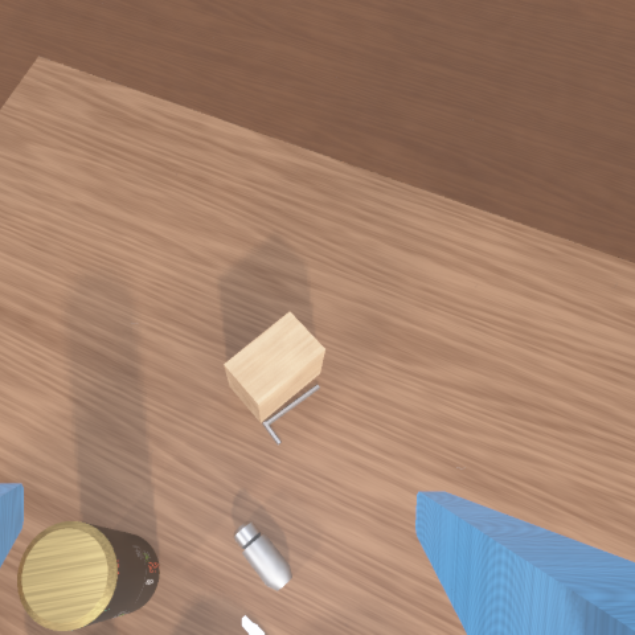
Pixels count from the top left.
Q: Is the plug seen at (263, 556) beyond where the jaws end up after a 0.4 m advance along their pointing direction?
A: No
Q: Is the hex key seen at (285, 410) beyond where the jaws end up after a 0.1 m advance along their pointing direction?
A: Yes
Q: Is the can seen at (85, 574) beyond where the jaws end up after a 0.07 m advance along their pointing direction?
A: Yes
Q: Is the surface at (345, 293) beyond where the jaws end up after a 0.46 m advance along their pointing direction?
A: No
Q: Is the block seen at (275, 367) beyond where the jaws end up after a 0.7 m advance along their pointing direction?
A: No
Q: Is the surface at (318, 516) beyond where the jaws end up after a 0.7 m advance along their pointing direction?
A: No
